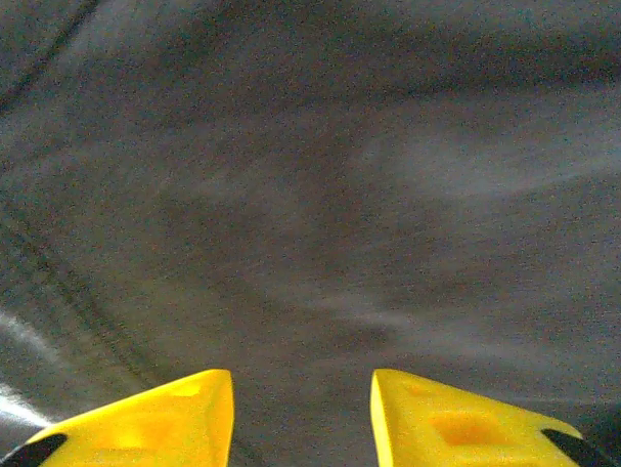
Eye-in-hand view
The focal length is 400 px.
distance from camera to the surface at [261, 405]: 12 cm
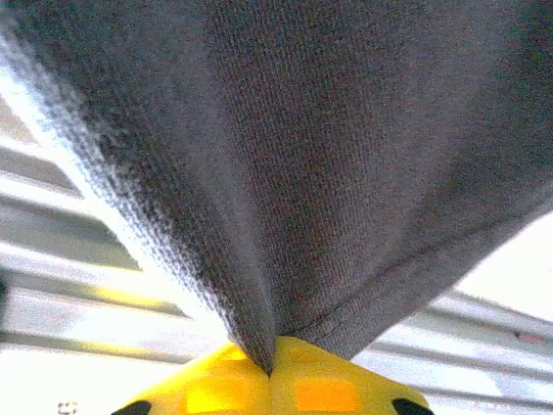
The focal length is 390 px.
distance from camera to the surface at [106, 335]: 14 cm
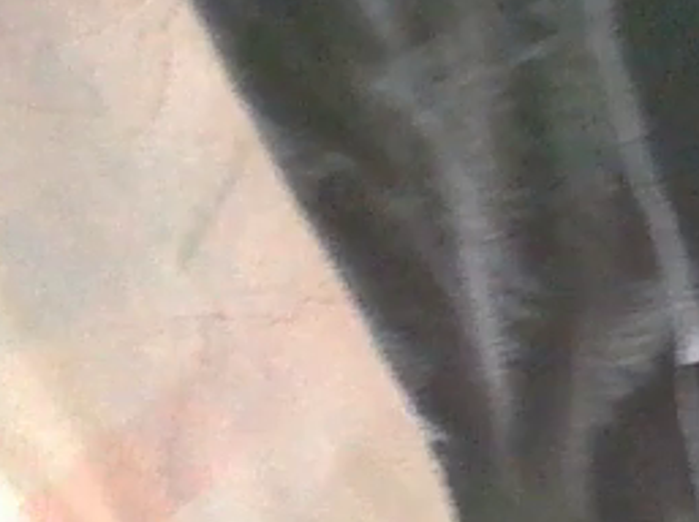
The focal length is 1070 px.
distance from camera to the surface at [624, 381]: 23 cm
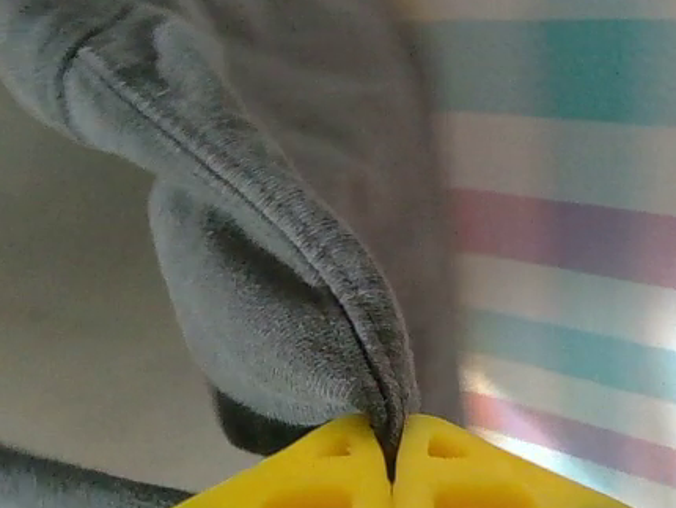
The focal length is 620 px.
distance from camera to the surface at [0, 272]: 41 cm
